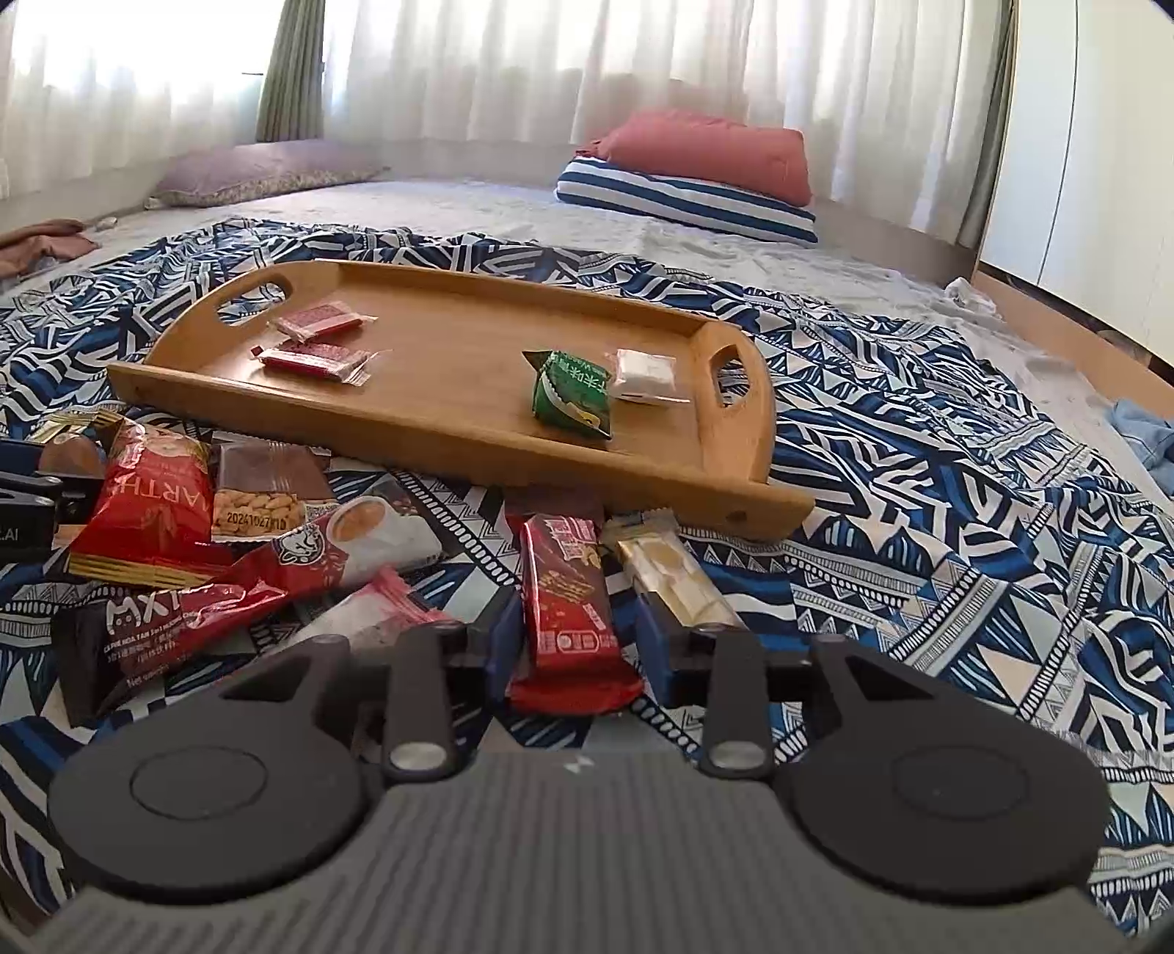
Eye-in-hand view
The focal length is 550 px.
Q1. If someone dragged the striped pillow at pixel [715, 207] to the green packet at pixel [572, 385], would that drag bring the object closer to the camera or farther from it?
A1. Closer.

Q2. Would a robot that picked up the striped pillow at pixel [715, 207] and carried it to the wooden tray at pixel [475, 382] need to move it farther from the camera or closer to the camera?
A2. Closer.

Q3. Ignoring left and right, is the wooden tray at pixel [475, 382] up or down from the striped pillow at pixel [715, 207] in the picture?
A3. Down.

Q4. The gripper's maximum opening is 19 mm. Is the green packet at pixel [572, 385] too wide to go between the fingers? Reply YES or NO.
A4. YES.

